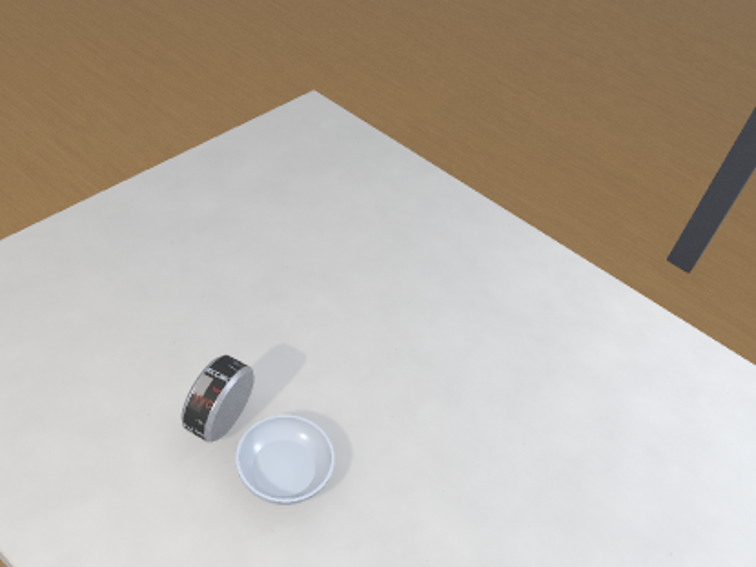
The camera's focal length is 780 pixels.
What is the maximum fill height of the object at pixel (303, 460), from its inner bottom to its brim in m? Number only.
0.021
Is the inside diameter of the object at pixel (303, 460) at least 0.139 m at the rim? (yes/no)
No.
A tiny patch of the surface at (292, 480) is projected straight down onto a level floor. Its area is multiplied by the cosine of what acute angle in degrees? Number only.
0
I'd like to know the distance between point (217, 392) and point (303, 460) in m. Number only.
0.123
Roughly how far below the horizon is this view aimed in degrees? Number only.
45
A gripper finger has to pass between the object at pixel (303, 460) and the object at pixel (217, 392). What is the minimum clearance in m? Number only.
0.021
